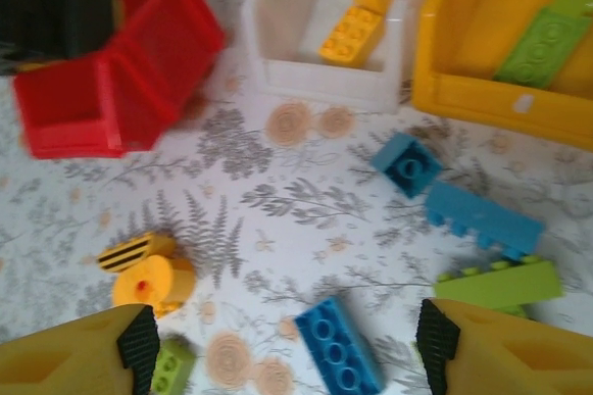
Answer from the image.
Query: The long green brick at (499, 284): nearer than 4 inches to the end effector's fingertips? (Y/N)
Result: N
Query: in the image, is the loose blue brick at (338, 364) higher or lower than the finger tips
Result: lower
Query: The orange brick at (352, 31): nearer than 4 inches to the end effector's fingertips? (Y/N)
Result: N
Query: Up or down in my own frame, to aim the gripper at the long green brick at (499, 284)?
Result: down
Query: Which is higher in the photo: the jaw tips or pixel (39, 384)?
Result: the jaw tips
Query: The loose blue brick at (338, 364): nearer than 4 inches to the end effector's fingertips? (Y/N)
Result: N
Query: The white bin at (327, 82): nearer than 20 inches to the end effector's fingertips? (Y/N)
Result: Y
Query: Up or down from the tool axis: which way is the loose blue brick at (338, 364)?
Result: down
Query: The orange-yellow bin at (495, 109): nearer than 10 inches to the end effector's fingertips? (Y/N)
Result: Y
